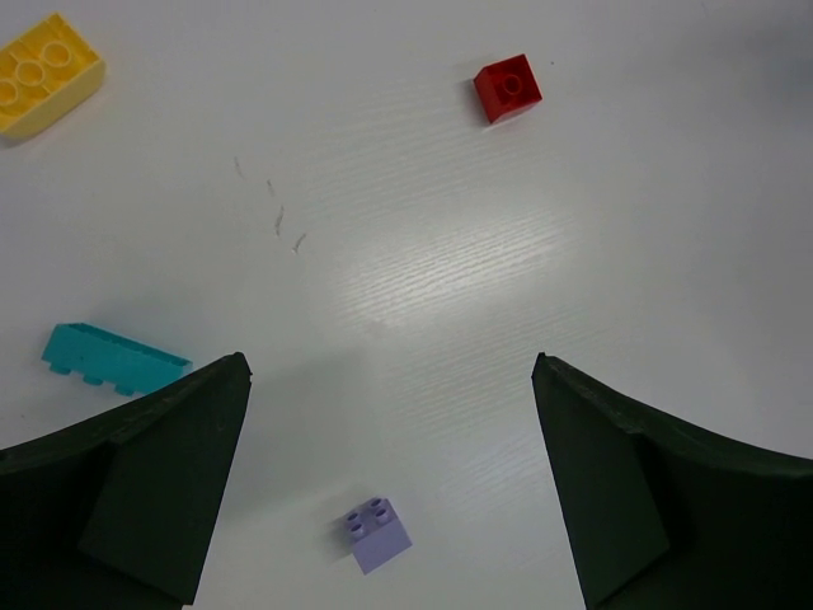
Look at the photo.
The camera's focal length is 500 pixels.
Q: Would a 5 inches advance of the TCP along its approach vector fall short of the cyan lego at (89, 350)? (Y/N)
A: N
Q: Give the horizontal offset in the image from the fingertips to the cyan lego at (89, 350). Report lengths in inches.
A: 6.1 left
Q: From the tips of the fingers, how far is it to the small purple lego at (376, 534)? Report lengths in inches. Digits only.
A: 6.8
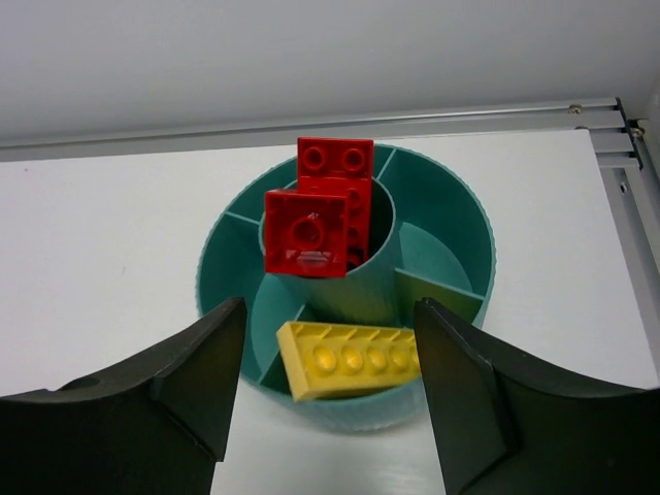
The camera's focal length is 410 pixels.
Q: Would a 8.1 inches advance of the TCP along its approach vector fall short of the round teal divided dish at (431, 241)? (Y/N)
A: N
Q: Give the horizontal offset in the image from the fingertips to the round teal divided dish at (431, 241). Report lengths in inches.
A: 2.5 right
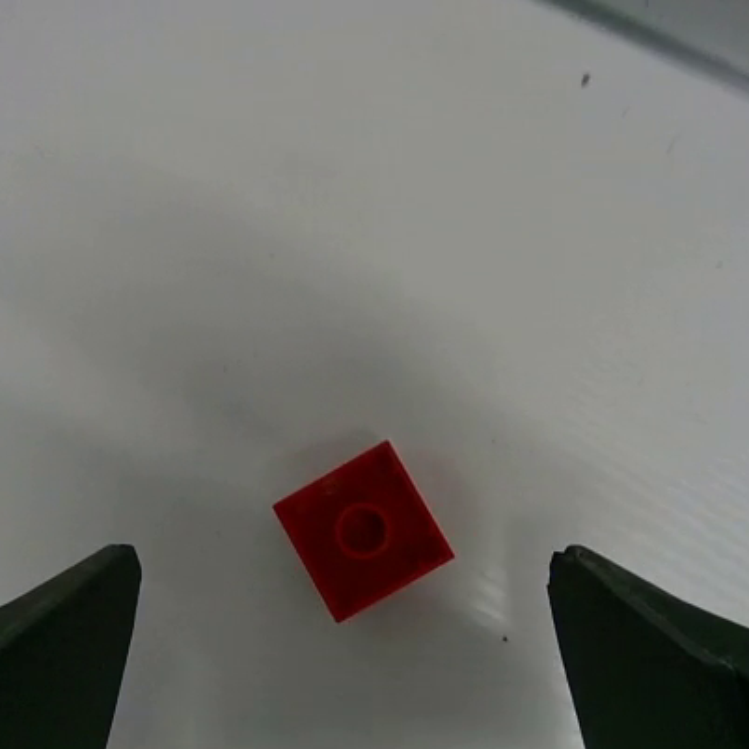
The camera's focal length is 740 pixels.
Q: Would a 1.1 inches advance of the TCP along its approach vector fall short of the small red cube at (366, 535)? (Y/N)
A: N
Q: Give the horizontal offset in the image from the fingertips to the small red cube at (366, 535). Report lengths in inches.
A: 0.2 right
